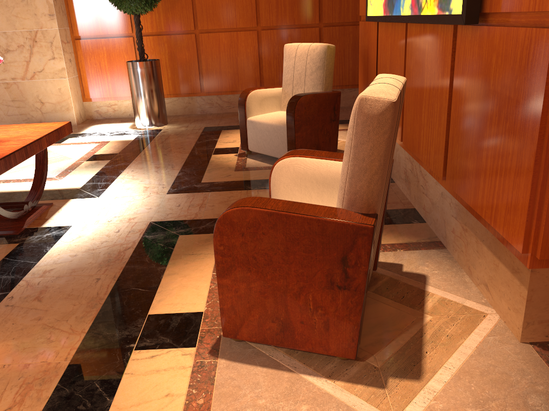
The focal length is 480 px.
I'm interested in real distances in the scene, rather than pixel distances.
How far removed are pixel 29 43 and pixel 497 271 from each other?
589 centimetres

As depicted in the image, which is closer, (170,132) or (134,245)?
(134,245)

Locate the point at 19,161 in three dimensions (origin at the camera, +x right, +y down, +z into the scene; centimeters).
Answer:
(-151, -15, 281)

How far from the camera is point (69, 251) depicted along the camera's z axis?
2695 mm

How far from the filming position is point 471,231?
2174 millimetres

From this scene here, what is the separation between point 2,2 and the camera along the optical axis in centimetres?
566

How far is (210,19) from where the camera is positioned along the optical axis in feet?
19.9

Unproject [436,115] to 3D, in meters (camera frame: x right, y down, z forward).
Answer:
(0.84, -0.36, 2.45)

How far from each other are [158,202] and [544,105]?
254 centimetres

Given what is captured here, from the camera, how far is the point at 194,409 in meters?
1.55

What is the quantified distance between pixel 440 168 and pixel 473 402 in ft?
3.99

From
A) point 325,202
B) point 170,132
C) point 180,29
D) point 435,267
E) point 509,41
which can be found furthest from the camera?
point 180,29

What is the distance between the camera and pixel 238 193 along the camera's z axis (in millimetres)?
3455

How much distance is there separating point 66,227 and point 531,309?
2.61m

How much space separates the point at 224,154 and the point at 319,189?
7.97 ft

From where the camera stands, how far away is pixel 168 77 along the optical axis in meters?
6.29

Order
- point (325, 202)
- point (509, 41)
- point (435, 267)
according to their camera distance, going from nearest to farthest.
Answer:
point (509, 41) < point (325, 202) < point (435, 267)

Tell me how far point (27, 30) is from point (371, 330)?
5.71 m

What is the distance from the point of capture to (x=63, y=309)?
2.14 m

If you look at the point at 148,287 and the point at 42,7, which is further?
the point at 42,7

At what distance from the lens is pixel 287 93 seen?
4365 mm

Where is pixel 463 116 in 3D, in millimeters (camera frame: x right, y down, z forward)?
(838, -309, 2107)

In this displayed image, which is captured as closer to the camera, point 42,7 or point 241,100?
point 241,100
